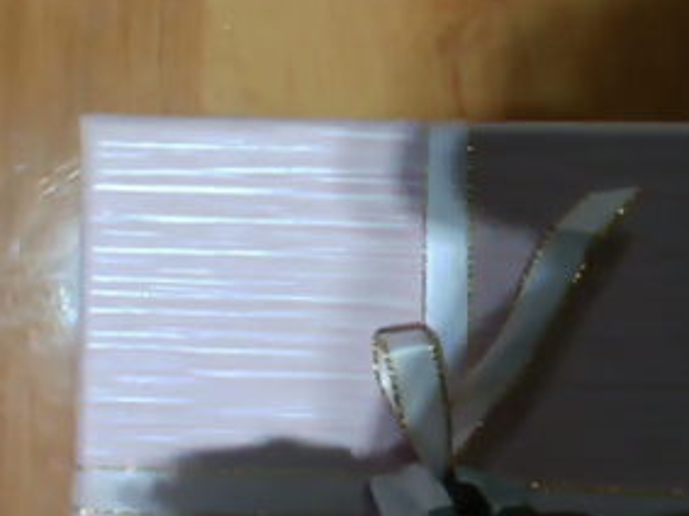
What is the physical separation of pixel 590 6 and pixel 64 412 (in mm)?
178

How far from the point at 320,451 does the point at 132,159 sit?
69mm

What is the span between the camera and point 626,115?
30.1 cm

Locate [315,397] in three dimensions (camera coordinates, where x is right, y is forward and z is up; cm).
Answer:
(-0.6, 21.0, -2.7)

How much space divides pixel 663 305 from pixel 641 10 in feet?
0.383

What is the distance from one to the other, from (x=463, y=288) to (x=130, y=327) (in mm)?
67

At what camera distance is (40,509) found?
0.962 ft

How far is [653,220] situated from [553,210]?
18 millimetres

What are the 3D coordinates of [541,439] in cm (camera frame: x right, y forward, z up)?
(3.7, 21.2, -3.4)

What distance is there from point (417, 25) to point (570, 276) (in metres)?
0.112

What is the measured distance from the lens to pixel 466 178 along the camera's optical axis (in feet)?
0.689

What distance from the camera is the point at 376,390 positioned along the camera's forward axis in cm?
20.9

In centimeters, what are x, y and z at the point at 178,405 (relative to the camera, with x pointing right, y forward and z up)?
(-3.2, 21.4, -2.9)

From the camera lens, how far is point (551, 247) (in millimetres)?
209

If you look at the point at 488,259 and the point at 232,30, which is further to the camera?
the point at 232,30

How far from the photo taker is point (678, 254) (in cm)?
21.2

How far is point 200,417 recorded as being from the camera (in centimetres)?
21.2

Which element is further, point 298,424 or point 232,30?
point 232,30

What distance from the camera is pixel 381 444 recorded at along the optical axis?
0.209 m

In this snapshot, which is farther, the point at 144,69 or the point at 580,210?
the point at 144,69

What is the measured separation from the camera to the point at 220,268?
0.717 feet
